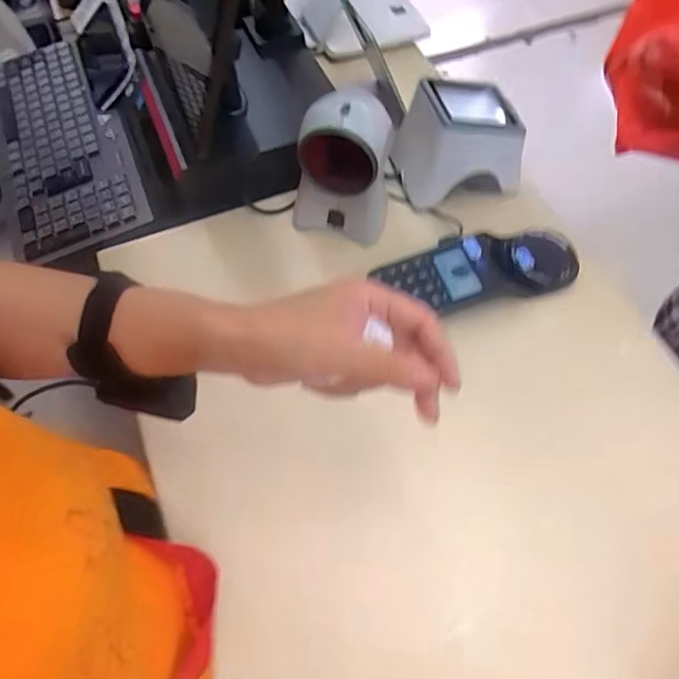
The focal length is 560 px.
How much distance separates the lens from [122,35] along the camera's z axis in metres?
0.732

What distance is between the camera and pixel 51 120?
71.6 cm

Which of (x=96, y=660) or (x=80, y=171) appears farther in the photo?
(x=80, y=171)

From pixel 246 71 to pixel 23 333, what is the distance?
0.493 meters

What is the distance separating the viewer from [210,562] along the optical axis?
1.406 ft

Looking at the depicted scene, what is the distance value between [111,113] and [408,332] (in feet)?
1.943

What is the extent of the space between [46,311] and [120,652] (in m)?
0.197

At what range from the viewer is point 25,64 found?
777 mm

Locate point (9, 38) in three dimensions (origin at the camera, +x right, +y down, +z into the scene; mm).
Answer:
(-823, -751, 1344)

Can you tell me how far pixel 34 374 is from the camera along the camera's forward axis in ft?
1.171

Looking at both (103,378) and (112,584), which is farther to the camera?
(103,378)

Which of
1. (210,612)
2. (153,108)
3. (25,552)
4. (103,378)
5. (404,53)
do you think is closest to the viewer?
(25,552)

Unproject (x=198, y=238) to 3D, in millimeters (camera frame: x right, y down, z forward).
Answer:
(-158, -114, 618)

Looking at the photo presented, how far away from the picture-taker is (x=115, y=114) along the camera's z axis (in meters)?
0.724

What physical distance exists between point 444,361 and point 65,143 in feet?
1.990

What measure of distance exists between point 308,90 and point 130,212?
0.847ft

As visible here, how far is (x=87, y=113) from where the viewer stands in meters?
0.716

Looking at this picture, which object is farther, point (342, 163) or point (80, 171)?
point (80, 171)

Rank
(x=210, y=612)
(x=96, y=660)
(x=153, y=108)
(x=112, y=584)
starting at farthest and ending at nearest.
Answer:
(x=153, y=108), (x=210, y=612), (x=112, y=584), (x=96, y=660)

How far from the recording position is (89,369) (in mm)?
355

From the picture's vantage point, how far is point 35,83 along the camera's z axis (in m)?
0.755

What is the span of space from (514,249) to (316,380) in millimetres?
340

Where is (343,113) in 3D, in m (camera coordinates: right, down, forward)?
(0.004, -0.206, 0.501)
